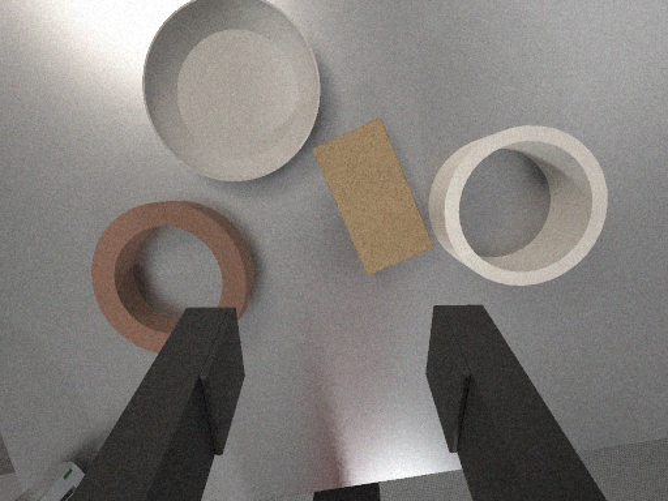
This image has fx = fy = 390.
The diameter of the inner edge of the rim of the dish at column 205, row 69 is 11.3 centimeters.
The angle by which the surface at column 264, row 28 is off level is 38 deg.
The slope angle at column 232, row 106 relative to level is 0 deg.
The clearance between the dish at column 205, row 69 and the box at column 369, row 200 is 0.6 centimeters.
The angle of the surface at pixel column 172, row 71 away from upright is 53 deg.
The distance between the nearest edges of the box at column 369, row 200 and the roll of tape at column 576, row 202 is 0.6 centimeters.
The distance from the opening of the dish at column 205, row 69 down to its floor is 1.6 centimeters.
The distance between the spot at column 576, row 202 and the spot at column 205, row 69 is 25.6 centimeters.
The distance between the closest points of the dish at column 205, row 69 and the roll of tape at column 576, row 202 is 9.0 centimeters.
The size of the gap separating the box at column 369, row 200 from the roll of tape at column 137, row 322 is 7.3 centimeters.
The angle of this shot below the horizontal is 80 deg.
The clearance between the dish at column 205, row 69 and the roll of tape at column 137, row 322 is 2.2 centimeters.
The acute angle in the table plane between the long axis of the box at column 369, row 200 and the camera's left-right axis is 66 deg.
